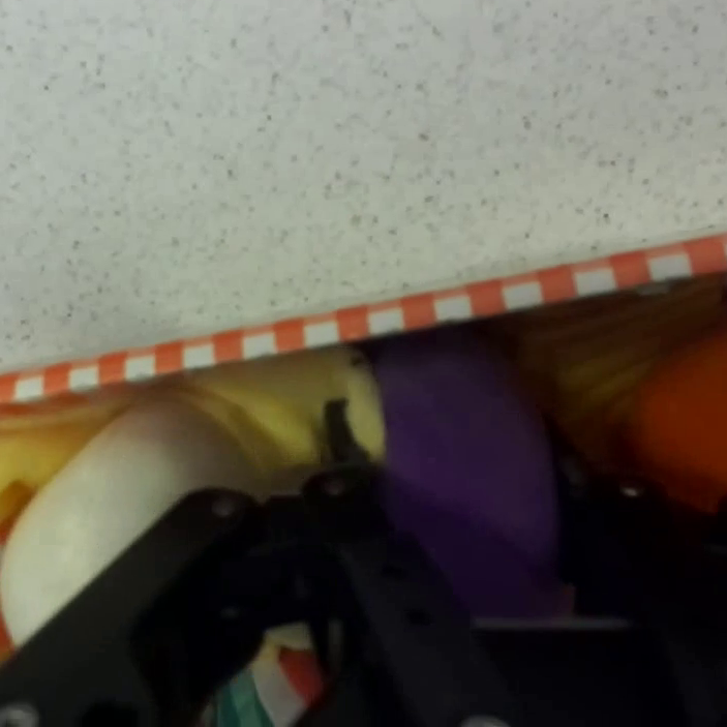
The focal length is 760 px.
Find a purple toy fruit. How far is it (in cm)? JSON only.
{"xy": [467, 428], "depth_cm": 14.5}
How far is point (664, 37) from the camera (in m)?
0.188
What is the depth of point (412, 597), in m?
0.093
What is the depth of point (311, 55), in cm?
19.9
